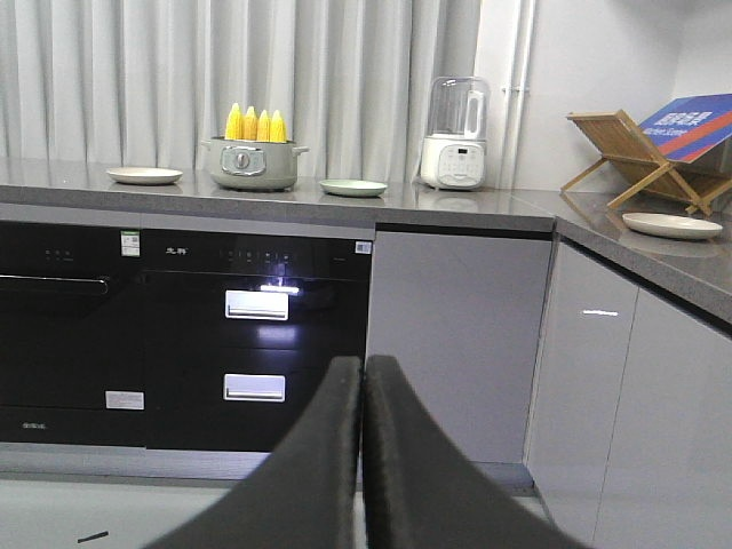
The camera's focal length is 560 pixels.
[INFO] closest between point [710, 196] and point [692, 63]: Point [710, 196].
[INFO] lens-to-point [597, 528] distance: 1.2 m.
[INFO] farther item, point [715, 150] vs point [531, 165]: Point [531, 165].
[INFO] est. distance point [79, 193] to point [692, 63]: 1.9 m.
[INFO] point [79, 193] z-depth: 1.4 m.
[INFO] point [28, 268] distance from viewpoint: 1.5 m.
